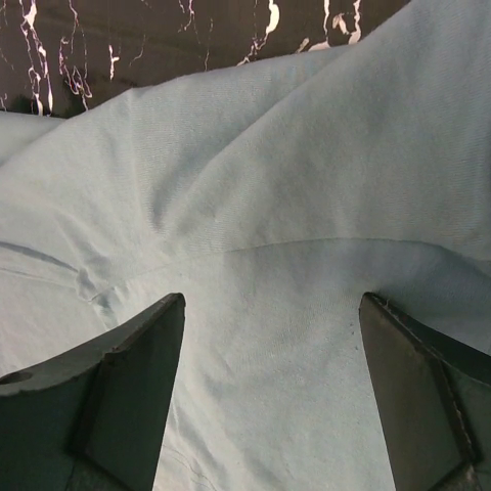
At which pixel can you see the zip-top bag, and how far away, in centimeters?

Not in this picture.

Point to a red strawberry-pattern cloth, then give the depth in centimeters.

Can't see any red strawberry-pattern cloth.

Are the gripper fingertips closer than 2 centimeters to the cloth at x=282, y=184? Return a boolean.

False

